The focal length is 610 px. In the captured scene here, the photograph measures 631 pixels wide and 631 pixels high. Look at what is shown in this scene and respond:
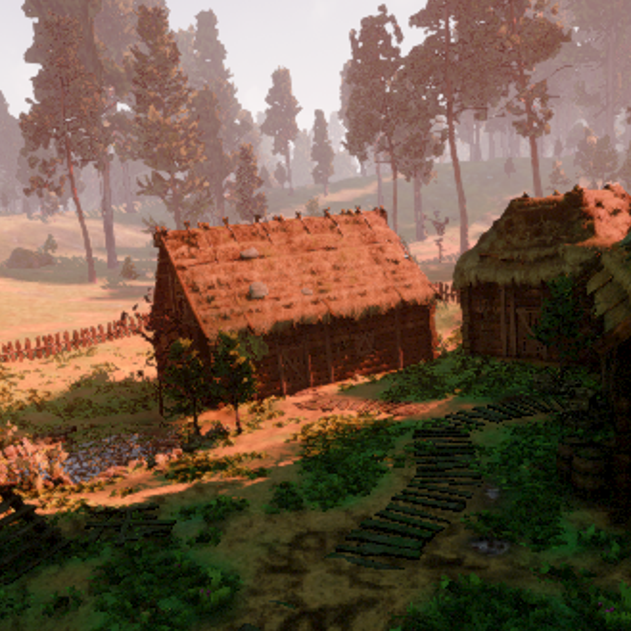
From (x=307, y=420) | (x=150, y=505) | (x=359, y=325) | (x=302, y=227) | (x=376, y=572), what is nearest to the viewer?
(x=376, y=572)

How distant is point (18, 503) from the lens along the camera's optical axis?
12.1 metres

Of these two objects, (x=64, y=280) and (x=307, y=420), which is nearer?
(x=307, y=420)

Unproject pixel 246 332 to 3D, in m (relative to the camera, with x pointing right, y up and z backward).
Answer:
(-3.08, -0.85, -26.67)

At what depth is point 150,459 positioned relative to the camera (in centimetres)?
1873

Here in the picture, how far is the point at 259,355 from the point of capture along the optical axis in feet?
88.9

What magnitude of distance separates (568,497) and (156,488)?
10013mm

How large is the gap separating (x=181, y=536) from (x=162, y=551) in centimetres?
70

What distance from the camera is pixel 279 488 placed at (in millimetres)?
14224

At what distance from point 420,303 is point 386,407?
9.56 meters

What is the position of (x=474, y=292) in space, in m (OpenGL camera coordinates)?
(6.83, 0.87, -27.45)

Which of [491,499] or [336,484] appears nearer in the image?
[491,499]

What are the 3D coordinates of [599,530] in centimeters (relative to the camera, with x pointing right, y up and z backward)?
(502, -387, -1101)

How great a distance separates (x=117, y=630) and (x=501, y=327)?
69.5 feet

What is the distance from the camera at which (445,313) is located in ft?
138

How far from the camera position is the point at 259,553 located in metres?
11.3

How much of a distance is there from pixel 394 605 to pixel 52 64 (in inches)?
3025

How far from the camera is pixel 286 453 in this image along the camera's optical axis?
58.0ft

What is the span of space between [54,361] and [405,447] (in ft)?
82.1

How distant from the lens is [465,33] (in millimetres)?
73962

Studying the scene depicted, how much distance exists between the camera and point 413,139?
74132mm

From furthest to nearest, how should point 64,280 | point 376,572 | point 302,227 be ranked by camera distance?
point 64,280 > point 302,227 > point 376,572
